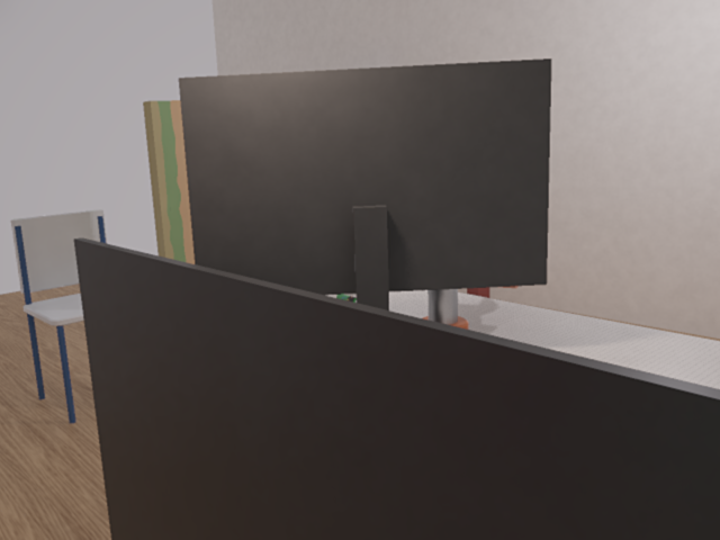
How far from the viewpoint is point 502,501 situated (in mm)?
657

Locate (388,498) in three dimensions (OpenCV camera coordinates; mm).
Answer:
(34, 275, 785)

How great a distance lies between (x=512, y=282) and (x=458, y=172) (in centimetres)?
21.5

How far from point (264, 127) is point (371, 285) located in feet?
1.045

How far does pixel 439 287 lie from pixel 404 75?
1.184 ft

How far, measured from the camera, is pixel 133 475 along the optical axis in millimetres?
1417

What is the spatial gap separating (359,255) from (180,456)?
0.519m

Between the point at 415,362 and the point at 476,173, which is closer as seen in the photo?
the point at 415,362

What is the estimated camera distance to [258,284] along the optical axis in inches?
36.27

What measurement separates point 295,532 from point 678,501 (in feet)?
1.923

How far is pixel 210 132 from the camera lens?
3.495 feet

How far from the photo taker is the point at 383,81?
41.98 inches

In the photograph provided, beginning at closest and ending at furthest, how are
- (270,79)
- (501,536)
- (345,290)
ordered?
(501,536) → (270,79) → (345,290)

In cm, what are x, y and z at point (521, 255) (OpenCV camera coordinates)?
(27.7, -2.4, 113.9)

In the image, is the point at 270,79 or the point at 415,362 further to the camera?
the point at 270,79

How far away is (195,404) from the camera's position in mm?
1129

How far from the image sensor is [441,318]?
4.116 ft

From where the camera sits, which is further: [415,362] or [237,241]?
[237,241]

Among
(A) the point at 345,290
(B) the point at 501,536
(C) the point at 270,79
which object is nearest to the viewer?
(B) the point at 501,536

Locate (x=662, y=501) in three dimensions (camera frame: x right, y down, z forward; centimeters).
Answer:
(24.1, 18.5, 53.7)

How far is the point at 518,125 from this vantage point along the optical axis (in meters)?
1.094

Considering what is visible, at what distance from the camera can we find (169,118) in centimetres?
259.3

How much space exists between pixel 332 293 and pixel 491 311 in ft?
1.579
